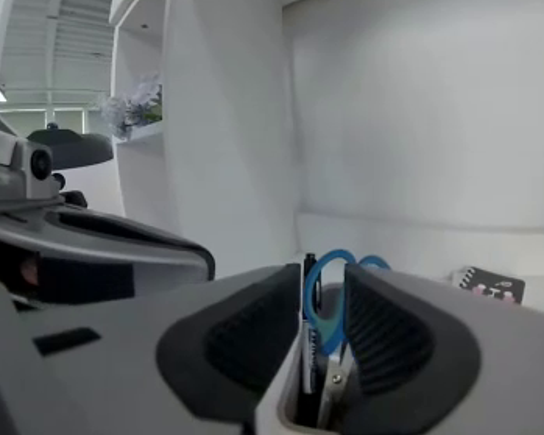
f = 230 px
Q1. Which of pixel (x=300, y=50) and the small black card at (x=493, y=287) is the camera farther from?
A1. pixel (x=300, y=50)

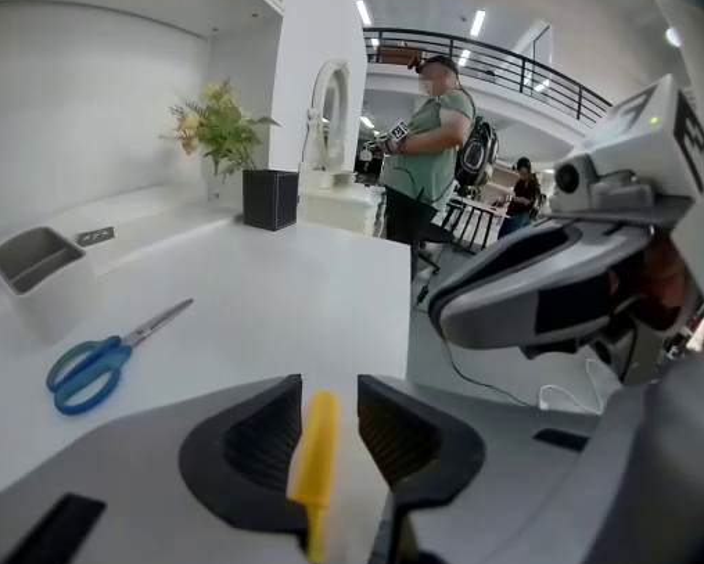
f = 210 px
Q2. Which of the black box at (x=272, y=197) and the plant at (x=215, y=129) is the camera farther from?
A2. black box

